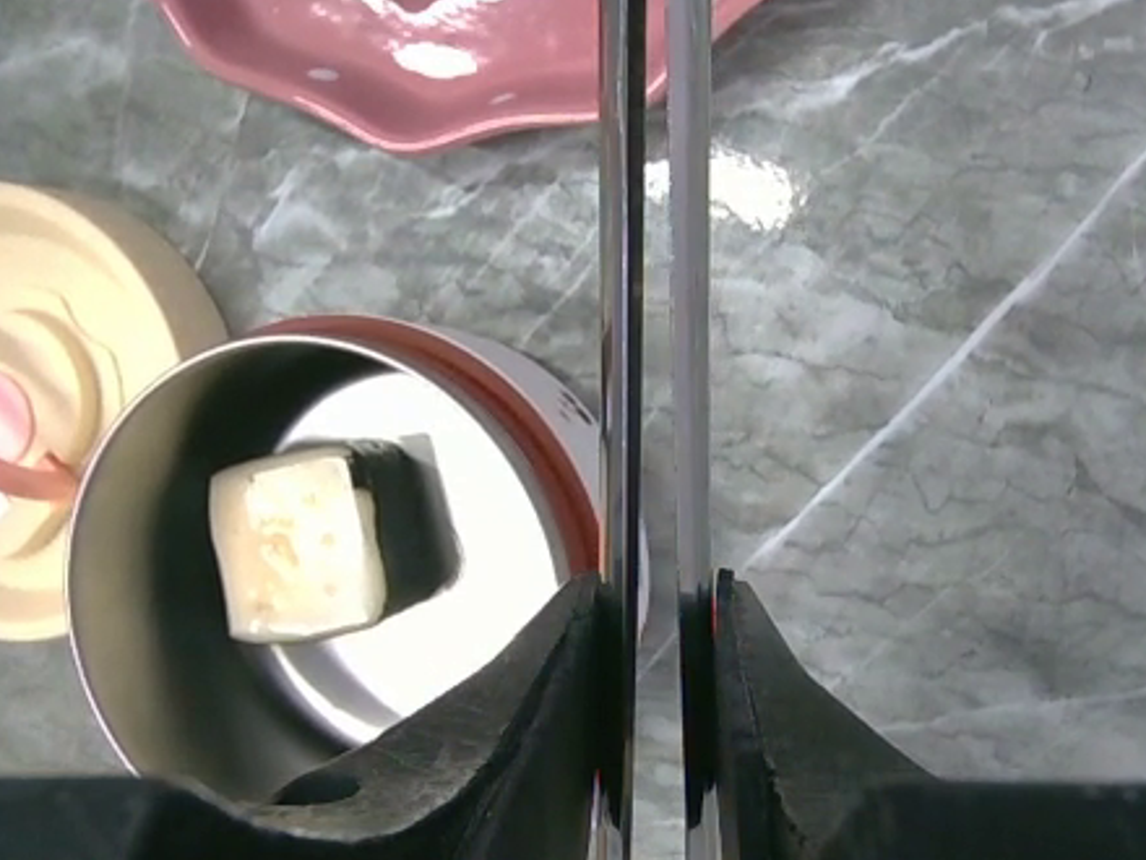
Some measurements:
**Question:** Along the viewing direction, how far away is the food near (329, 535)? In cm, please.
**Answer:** The food near (329, 535) sits about 22 centimeters away.

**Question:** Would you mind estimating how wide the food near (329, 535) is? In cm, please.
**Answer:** 5 centimeters wide.

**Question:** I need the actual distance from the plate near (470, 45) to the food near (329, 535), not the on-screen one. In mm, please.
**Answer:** About 113 millimeters, straight-line.

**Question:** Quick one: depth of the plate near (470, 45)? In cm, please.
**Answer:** Maybe 23 centimeters.

